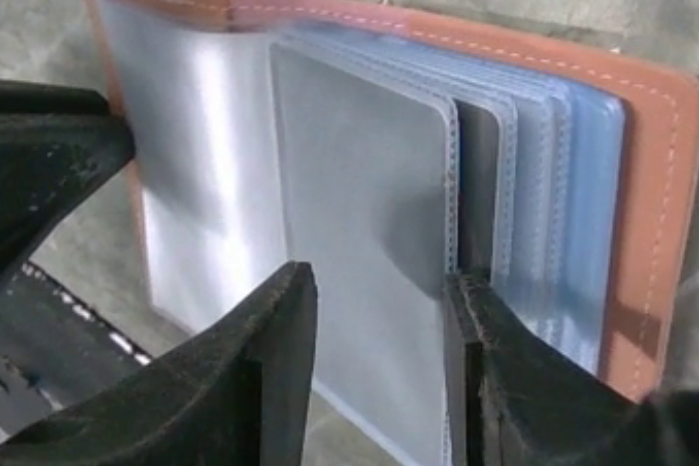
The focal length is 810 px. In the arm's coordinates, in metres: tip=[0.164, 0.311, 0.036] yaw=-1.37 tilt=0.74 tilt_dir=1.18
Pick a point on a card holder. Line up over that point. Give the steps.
Card holder: pixel (662, 97)
Where the gripper would land: (423, 252)
Offset right in the image ≈ 0.036 m
Offset up in the image ≈ 0.037 m
Image right, in the arm's axes = (cos(yaw), sin(yaw)) = (cos(-1.37), sin(-1.37)) = (0.199, -0.980)
Image up, in the arm's axes = (-sin(yaw), cos(yaw)) = (0.980, 0.199)
Move = offset right · image right + offset up · image up = 0.036 · (0.199, -0.980) + 0.037 · (0.980, 0.199) = (0.043, -0.028) m
New position = tip + move = (0.164, 0.311) + (0.043, -0.028) = (0.207, 0.283) m
Distance to move = √(0.043² + (-0.028)²) = 0.051 m
Lined up before moving (within 0.02 m)? 0.051 ≥ 0.02, so no
